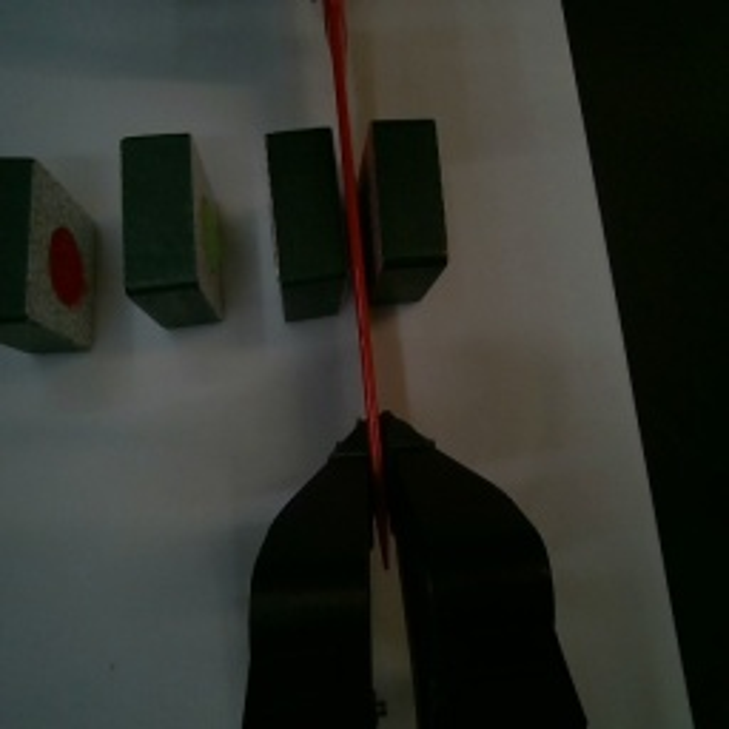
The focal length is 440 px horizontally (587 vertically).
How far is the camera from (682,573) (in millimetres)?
162

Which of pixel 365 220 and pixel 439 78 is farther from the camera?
pixel 439 78

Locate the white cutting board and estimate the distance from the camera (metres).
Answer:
(172, 457), 0.151 metres

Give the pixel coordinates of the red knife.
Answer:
(348, 172)

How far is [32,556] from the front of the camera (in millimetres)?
144

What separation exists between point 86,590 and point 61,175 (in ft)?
0.36

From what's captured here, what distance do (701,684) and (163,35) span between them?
27.0 cm

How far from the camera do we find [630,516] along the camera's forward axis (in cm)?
16.2

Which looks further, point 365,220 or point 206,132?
point 206,132

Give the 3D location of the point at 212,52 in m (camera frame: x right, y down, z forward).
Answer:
(-0.059, -0.092, 0.168)

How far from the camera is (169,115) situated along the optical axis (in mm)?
164

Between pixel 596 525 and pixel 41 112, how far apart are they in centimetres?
23.4

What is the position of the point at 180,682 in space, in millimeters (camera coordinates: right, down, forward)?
(-61, 77, 144)

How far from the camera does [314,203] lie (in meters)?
0.13

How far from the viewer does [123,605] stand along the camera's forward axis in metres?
0.14

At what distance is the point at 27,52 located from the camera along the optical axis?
162 mm

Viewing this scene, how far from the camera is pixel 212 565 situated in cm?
14.8

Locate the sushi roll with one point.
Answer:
[177, 229]

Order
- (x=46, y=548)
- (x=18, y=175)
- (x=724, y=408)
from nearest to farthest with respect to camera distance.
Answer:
(x=18, y=175), (x=46, y=548), (x=724, y=408)

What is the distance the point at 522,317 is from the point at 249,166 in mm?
112
